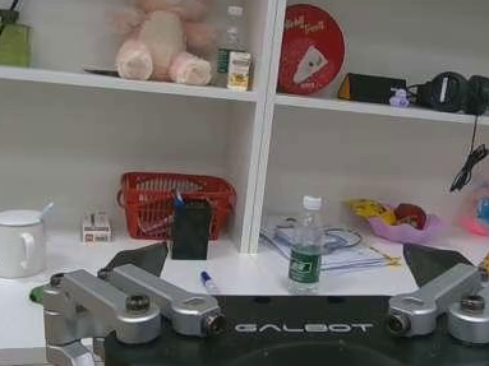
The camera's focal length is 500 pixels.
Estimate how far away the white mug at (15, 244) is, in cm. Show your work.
True size ≈ 11.1 cm
Endpoints: (15, 211), (15, 277)
Size in the image = 277 - 211 = 66 px
Distance = focal length × true size / size in the image = 500 × 11.1 / 66 = 84.1 cm
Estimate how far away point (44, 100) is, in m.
1.137
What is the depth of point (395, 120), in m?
1.394
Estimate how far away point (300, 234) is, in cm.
90.6
